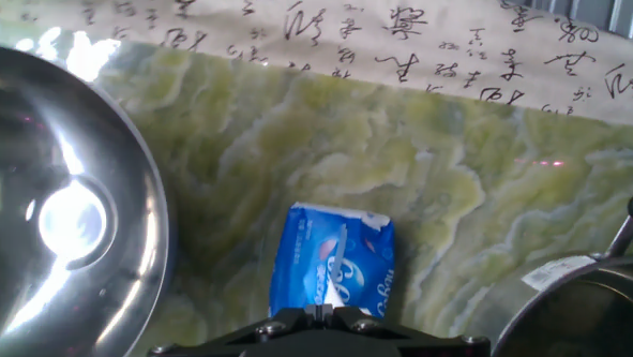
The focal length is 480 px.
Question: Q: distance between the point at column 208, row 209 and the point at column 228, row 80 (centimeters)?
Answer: 12.5

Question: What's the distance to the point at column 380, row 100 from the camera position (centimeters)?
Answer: 46.2

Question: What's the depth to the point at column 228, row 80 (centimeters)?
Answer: 46.6

